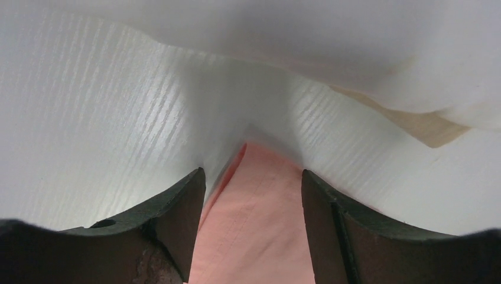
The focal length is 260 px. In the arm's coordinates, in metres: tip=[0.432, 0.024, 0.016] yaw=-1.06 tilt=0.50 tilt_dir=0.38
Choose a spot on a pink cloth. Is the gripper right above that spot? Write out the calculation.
Pink cloth: pixel (251, 245)
Going straight down, the gripper lands at: (252, 171)
Error right in the image ≈ 0.000 m
Error up in the image ≈ -0.061 m
Image right, in the arm's axes = (cos(yaw), sin(yaw)) = (cos(-1.06), sin(-1.06)) = (0.489, -0.872)
Image up, in the arm's axes = (-sin(yaw), cos(yaw)) = (0.872, 0.489)
Move = error right × image right + error up × image up = 0.000 × (0.489, -0.872) + (-0.061) × (0.872, 0.489) = (-0.053, -0.030) m
New position = tip + move = (0.432, 0.024) + (-0.053, -0.030) = (0.379, -0.006) m
Length of the move = √((-0.053)² + (-0.030)²) = 0.061 m
Lined up (within 0.02 m)? 0.061 ≥ 0.02, so no
